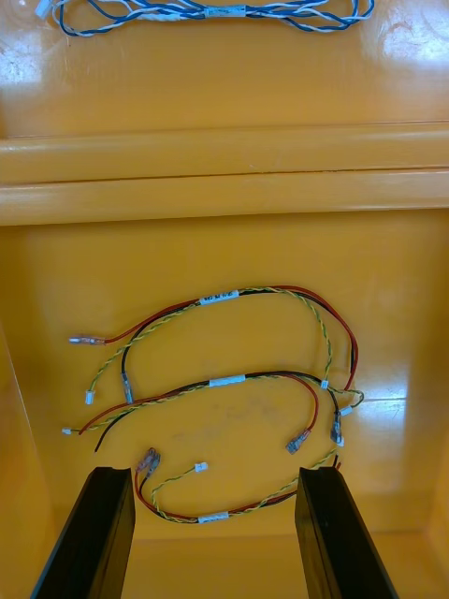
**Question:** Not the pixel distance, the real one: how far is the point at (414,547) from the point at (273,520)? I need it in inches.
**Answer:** 4.6

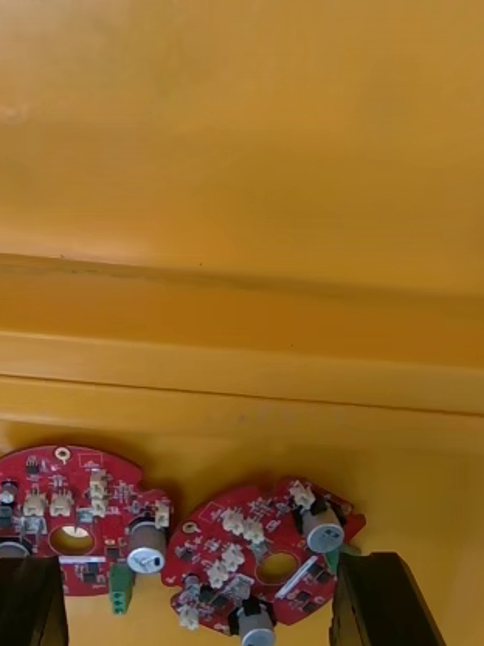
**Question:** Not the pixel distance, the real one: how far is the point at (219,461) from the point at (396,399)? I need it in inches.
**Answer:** 4.0

